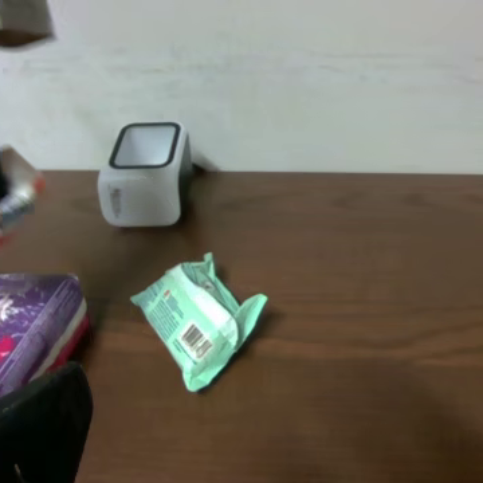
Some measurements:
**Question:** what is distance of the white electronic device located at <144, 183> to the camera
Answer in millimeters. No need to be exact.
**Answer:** 463 mm

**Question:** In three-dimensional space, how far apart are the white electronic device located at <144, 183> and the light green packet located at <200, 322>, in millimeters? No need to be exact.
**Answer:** 219 mm

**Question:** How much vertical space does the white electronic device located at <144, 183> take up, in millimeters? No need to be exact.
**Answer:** 84 mm

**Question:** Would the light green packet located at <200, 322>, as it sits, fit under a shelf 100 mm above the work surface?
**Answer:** yep

